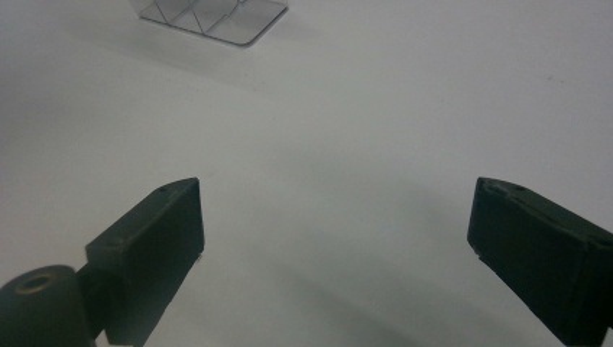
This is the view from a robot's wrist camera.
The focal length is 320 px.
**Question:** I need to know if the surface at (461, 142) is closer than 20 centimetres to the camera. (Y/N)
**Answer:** Y.

